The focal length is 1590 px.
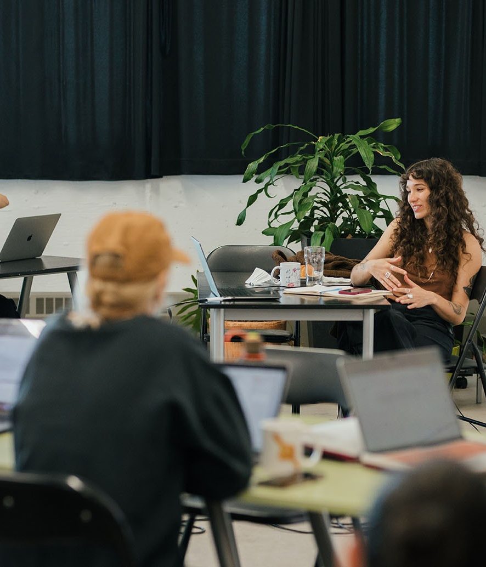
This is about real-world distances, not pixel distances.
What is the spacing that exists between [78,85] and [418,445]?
306 inches

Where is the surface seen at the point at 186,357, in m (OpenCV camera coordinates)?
(-0.10, 0.13, 2.81)

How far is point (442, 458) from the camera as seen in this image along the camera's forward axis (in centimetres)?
135

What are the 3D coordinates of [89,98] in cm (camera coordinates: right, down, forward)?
(-102, -124, 1061)

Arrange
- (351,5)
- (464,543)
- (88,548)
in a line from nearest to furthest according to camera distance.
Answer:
1. (464,543)
2. (88,548)
3. (351,5)

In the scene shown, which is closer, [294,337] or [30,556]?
[30,556]

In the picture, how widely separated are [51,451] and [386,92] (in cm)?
813

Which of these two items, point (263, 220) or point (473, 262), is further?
point (263, 220)

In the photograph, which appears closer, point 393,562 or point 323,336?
point 393,562

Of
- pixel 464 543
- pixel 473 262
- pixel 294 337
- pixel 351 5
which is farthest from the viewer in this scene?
pixel 351 5

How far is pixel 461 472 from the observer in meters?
1.25

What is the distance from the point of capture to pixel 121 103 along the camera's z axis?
10.6 metres

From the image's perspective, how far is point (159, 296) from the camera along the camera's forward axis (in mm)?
3008

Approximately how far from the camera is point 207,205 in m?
11.0

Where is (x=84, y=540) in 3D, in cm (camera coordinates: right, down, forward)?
(-25, 40, 245)

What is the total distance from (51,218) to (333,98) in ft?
8.91

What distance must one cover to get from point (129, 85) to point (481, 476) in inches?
374

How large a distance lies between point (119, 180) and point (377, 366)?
7863mm

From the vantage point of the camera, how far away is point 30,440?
281 centimetres

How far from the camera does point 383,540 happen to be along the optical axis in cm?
123

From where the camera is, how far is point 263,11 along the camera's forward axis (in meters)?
10.6

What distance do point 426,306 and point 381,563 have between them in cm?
591

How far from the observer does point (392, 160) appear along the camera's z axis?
424 inches
